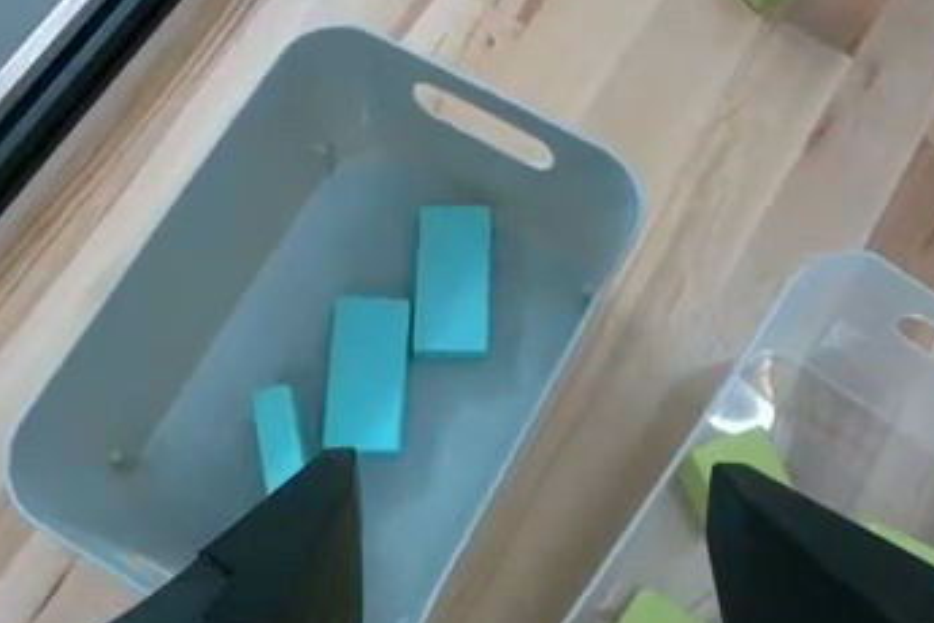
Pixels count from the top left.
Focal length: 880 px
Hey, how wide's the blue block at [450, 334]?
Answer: around 3 centimetres
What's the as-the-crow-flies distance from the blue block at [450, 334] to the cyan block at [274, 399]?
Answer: around 7 centimetres
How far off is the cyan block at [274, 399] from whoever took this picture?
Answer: around 32 centimetres
